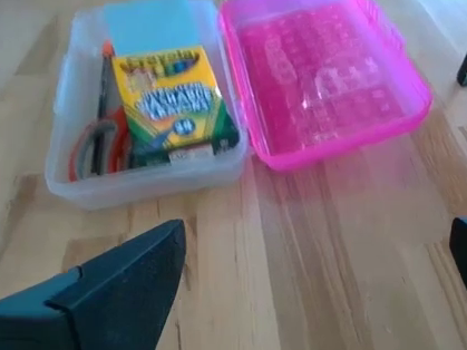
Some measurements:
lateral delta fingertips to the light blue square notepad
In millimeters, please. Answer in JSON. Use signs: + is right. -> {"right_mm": -130}
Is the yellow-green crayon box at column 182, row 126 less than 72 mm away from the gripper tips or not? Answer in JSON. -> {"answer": false}
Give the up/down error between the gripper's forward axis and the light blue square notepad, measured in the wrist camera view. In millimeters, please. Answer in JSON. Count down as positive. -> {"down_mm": -69}
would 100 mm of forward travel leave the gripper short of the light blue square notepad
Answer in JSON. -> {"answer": true}
